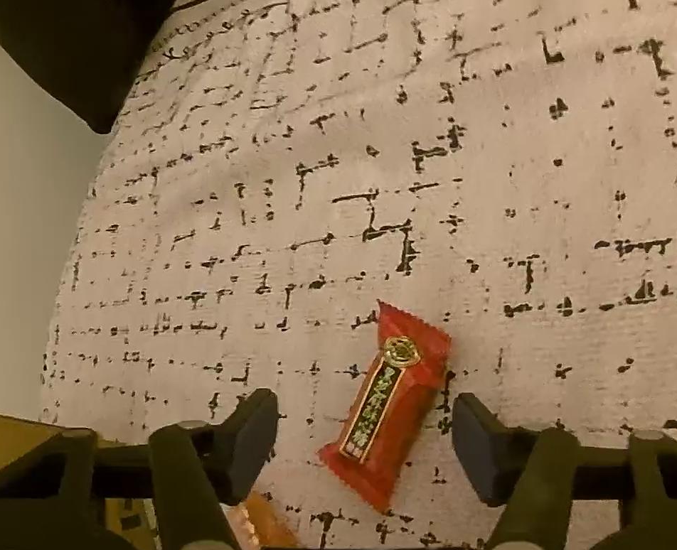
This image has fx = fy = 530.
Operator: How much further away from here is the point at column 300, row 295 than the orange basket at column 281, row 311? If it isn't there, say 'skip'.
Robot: skip
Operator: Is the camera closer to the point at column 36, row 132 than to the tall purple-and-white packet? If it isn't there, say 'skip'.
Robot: skip
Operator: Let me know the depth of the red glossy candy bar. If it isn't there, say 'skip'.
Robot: I'd estimate 0.177 m.
